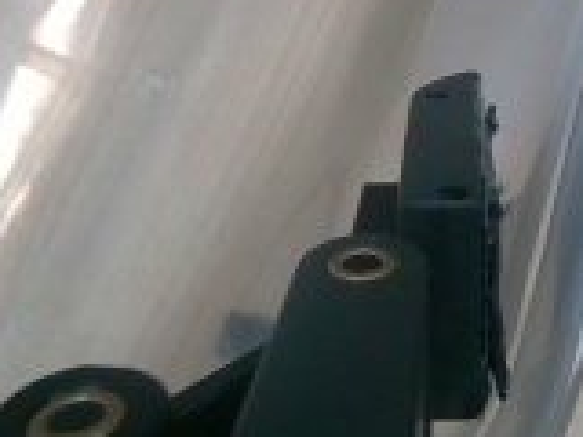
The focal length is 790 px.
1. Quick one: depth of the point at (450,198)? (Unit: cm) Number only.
8.0
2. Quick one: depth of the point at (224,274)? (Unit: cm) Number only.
17.2
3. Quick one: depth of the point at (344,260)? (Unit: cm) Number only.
7.8
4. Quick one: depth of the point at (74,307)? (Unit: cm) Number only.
17.1
